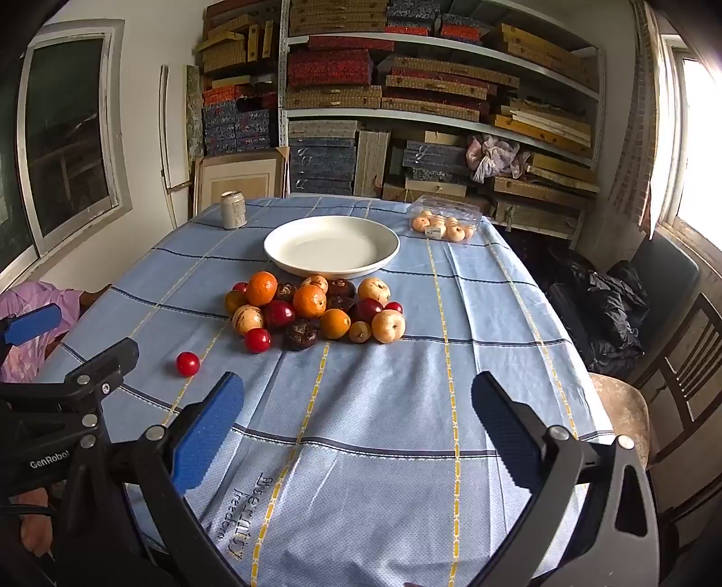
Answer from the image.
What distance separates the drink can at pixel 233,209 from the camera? 61.3 cm.
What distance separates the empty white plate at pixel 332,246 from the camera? 55.9 cm.
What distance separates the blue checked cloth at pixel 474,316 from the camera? 40.2 cm.
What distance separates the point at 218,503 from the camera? 17.2 cm.
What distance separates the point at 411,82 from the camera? 109.1 cm.
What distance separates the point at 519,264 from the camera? 54.8 cm.
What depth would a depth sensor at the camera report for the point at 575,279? 91.1 cm.
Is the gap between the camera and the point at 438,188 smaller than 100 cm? No.
